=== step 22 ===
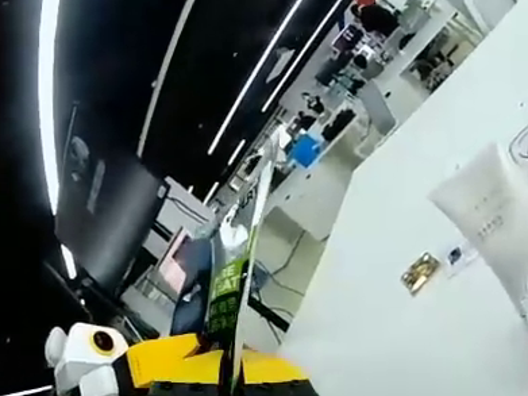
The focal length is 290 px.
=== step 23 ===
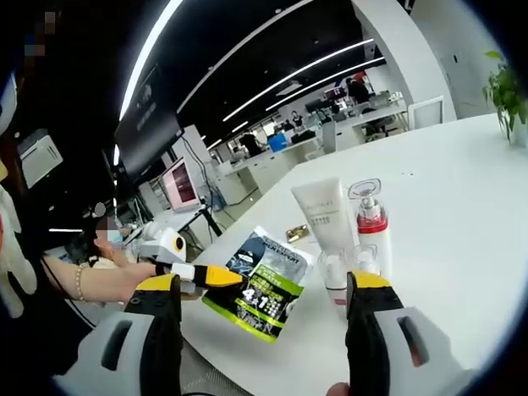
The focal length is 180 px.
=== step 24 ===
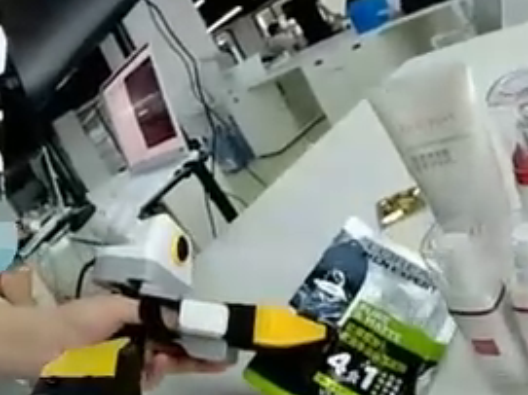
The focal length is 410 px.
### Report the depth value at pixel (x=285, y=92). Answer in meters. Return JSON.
{"answer_m": 4.02}

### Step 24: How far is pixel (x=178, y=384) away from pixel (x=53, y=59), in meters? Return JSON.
{"answer_m": 0.75}

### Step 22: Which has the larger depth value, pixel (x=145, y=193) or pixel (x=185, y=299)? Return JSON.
{"answer": "pixel (x=145, y=193)"}

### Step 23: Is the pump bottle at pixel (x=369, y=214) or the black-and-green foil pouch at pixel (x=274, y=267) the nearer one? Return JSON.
{"answer": "pump bottle"}

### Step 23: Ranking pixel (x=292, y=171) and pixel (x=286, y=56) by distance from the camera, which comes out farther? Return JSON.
{"answer": "pixel (x=286, y=56)"}

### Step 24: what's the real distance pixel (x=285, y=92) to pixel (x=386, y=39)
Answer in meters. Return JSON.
{"answer_m": 1.59}

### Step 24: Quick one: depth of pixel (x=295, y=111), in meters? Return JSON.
{"answer_m": 4.11}

